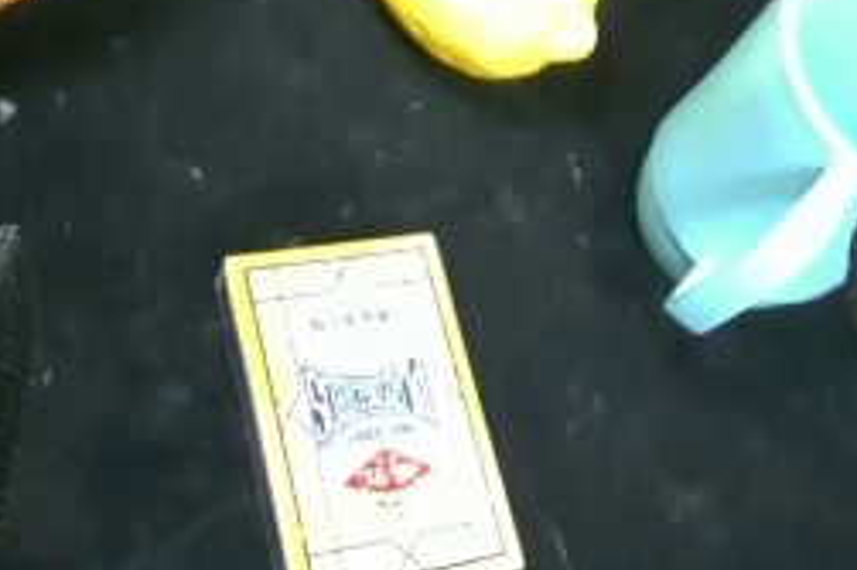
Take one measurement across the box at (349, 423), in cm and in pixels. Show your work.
Real span ~ 6.2 cm
Edges: (258, 440), (480, 399)
Apparent span = sqrt((480 - 258)**2 + (440 - 399)**2) = 226 px
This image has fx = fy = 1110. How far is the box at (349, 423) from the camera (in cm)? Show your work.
Depth = focal length * real span / apparent span = 1110 * 6.2 / 226 = 30.5 cm
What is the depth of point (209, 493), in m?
0.290
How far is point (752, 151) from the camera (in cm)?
29.4
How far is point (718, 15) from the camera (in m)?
0.407
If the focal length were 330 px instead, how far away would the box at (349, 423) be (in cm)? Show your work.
Depth = focal length * real span / apparent span = 330 * 6.2 / 226 = 9.1 cm
